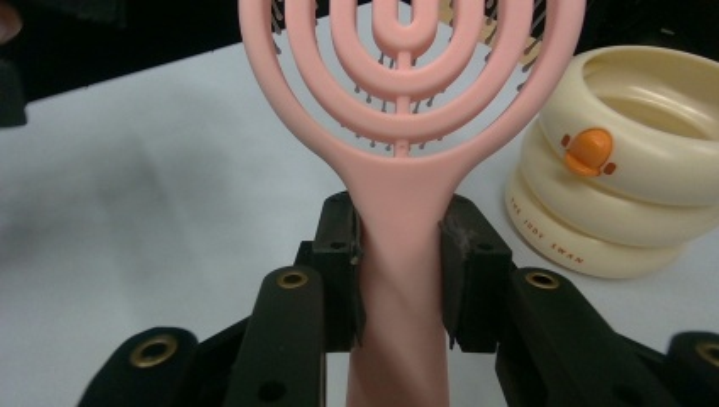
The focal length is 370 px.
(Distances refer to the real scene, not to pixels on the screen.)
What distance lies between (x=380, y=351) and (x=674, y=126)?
226 mm

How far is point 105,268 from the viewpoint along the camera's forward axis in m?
0.225

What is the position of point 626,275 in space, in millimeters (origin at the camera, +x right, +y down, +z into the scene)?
(150, 41, 204)

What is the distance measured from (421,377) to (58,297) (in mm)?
231

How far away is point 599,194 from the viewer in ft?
0.571

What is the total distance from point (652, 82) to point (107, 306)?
0.331 m

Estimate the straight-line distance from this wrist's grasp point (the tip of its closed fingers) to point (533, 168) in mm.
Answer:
129

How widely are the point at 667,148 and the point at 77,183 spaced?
0.355 m

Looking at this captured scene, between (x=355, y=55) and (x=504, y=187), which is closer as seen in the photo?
(x=355, y=55)

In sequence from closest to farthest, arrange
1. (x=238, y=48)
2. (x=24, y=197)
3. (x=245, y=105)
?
(x=24, y=197)
(x=245, y=105)
(x=238, y=48)

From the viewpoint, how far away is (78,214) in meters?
0.252

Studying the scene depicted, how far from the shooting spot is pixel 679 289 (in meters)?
0.212

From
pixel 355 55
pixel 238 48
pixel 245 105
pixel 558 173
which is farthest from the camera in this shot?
pixel 238 48

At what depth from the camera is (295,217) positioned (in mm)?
249

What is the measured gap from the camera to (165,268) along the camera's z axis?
0.224m

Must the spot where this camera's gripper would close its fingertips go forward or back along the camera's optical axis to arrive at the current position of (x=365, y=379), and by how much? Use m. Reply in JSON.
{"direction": "back", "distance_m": 0.034}

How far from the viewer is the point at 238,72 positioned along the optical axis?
0.368 metres

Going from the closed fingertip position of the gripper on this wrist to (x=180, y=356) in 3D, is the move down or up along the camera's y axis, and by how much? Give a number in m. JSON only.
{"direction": "down", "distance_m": 0.016}

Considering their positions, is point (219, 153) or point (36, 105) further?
point (36, 105)

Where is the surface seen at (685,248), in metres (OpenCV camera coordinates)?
(0.205, 0.029, 0.230)

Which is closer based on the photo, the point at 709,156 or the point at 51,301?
the point at 709,156

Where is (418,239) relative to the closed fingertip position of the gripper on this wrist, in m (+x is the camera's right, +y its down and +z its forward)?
(0.003, 0.001, -0.037)

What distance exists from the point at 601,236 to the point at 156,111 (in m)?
0.350

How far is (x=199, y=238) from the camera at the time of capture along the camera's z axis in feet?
0.783

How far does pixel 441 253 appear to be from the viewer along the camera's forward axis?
76mm

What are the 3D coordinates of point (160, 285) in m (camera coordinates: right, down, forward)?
(-0.117, 0.049, 0.217)

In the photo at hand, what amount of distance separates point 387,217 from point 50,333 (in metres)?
0.224
